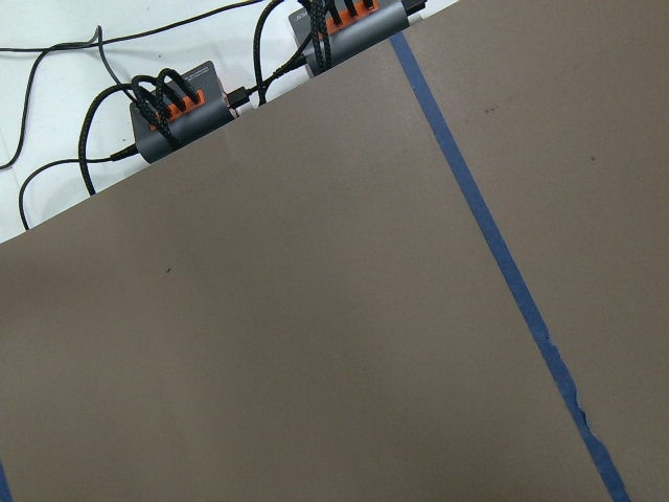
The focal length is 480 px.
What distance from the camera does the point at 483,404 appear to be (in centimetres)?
30.5

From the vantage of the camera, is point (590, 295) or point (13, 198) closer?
point (590, 295)

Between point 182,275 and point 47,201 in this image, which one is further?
point 47,201

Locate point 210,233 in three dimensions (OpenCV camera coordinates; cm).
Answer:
(-9.1, -1.1, 35.2)

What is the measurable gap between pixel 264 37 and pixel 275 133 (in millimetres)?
177

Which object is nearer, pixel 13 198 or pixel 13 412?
pixel 13 412

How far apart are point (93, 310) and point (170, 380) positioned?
0.267 feet

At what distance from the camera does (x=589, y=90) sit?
313 millimetres

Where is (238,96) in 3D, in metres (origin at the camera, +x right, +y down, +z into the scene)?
(-0.088, -0.139, 0.440)

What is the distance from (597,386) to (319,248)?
0.195 meters

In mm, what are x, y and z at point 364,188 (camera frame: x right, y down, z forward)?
(20, -42, 334)

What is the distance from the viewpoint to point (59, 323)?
36.7 centimetres

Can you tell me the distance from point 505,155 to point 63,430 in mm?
372

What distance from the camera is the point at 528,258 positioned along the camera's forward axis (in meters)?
0.309

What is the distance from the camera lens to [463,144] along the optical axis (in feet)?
1.064

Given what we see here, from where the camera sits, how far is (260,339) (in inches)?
13.26

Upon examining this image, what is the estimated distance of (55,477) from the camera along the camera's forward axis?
0.355m

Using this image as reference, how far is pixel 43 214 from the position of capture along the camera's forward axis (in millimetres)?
487

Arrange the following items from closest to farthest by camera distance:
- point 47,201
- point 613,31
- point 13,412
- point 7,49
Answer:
point 613,31, point 13,412, point 47,201, point 7,49

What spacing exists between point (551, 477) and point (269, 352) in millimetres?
194

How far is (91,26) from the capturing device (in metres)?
0.514

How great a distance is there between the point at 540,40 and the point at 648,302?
18.2 cm

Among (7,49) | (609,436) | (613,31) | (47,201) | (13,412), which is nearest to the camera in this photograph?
(609,436)
